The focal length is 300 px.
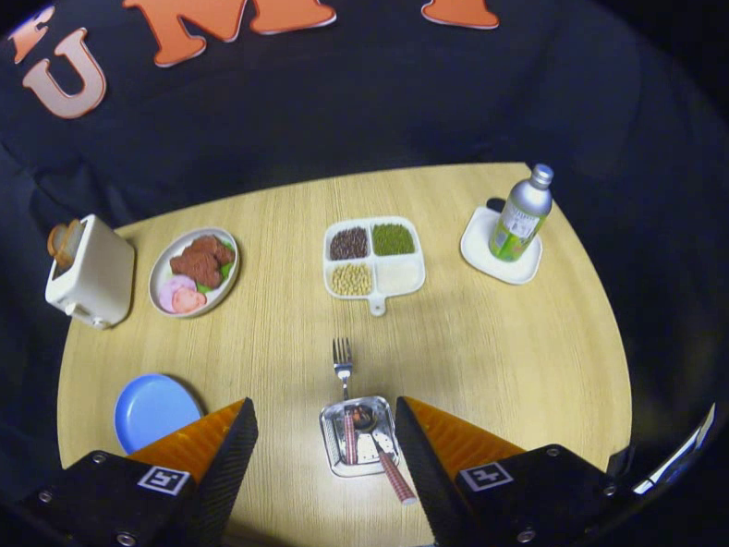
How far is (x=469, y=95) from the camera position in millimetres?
466

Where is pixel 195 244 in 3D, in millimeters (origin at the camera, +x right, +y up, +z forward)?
(-331, 69, 530)

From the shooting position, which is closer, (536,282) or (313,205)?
(536,282)

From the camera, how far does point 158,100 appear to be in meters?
0.413

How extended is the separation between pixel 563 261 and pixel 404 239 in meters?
0.284

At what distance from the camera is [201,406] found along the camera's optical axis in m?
0.365

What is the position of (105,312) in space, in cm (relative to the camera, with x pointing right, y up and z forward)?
(-49.0, -8.3, 41.9)

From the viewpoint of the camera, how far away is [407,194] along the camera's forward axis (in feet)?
1.863

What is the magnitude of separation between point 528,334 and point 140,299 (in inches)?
27.44

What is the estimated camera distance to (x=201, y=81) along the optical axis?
40.2 centimetres

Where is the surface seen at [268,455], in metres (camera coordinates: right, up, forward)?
(-0.119, -0.280, 0.319)

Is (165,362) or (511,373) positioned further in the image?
(165,362)

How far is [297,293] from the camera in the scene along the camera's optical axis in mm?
466

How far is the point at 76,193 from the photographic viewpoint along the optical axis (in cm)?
60.0

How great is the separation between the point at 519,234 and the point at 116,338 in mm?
732

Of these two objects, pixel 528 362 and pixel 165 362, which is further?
pixel 165 362

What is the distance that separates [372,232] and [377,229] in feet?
0.035

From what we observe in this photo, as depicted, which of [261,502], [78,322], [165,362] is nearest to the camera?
[261,502]

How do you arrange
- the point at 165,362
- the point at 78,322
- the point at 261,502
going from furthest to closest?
the point at 78,322, the point at 165,362, the point at 261,502

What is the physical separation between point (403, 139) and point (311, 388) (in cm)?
56.2

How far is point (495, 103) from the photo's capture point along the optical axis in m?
0.475

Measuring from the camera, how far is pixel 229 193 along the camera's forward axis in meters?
0.719

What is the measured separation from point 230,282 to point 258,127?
0.376 meters
